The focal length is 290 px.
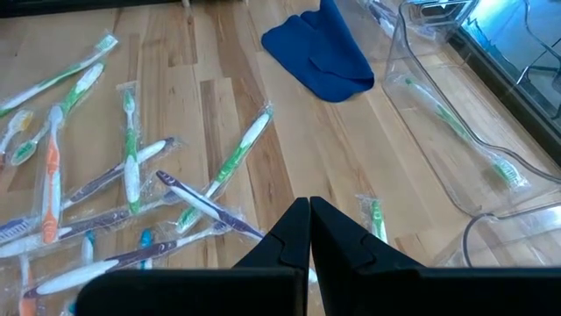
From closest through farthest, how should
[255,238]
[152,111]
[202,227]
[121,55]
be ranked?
[255,238] → [202,227] → [152,111] → [121,55]

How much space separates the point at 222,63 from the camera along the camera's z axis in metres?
0.421

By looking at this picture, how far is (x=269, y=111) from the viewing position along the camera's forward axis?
369 mm

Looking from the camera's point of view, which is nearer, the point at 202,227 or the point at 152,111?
the point at 202,227

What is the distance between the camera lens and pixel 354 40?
45.6 centimetres

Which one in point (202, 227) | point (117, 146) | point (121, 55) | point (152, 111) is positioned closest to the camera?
point (202, 227)

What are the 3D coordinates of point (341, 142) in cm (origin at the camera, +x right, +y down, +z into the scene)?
(6.6, -1.9, 34.5)

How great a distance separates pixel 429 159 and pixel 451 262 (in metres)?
0.119

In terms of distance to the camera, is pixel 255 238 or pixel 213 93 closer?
pixel 255 238

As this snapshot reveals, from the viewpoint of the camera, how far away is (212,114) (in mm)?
364

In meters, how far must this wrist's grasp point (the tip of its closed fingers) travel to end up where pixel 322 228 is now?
0.029

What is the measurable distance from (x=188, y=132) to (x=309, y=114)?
0.153m

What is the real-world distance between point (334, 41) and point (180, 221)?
13.60 inches

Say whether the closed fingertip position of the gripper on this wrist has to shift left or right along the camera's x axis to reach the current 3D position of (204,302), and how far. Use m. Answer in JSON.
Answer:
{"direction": "left", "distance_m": 0.021}

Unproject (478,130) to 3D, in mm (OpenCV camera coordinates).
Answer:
(246, -36, 363)

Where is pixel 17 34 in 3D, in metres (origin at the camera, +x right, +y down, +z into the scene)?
(-0.423, -0.193, 0.443)

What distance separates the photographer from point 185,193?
27.3 cm

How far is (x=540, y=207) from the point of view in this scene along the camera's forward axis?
0.996ft

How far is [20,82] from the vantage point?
0.385 metres

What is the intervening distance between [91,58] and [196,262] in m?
0.347

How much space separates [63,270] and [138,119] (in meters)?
0.182

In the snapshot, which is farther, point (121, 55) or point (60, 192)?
point (121, 55)

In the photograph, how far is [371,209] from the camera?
296mm

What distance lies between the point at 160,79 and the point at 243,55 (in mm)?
124

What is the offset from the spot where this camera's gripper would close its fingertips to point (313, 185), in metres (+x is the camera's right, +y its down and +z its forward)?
(0.018, 0.012, 0.202)

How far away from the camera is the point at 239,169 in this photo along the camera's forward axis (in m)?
0.319

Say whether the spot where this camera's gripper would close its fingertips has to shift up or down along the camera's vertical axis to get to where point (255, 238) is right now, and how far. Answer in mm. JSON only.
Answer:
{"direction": "down", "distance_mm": 53}
